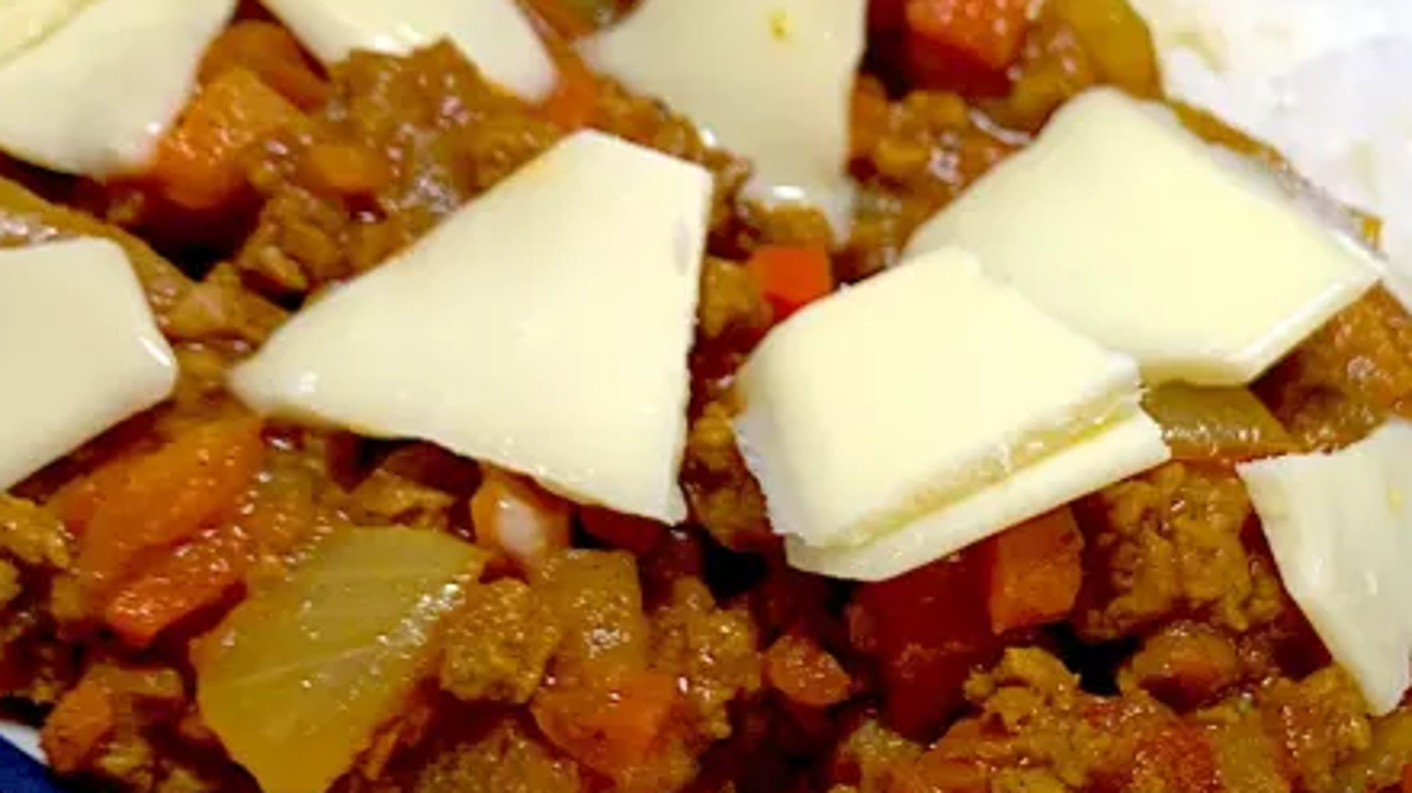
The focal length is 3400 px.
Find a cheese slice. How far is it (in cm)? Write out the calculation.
Pixel: (1156, 242)
Opposite edges: (967, 187), (1346, 303)
Size in the image = √((1346 - 967)² + (303 - 187)²) = 396 px
Actual size ≈ 3.3 cm
Distance from the camera = focal length × actual size / size in the image = 3400 × 3.3 / 396 = 28.3 cm
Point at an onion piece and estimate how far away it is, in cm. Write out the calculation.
Pixel: (328, 656)
Opposite edges: (239, 762), (438, 531)
Size in the image = √((438 - 239)² + (762 - 531)²) = 305 px
Actual size ≈ 2.3 cm
Distance from the camera = focal length × actual size / size in the image = 3400 × 2.3 / 305 = 25.6 cm
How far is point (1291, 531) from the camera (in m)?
0.268
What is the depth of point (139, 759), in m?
0.253
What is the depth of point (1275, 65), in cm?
34.4
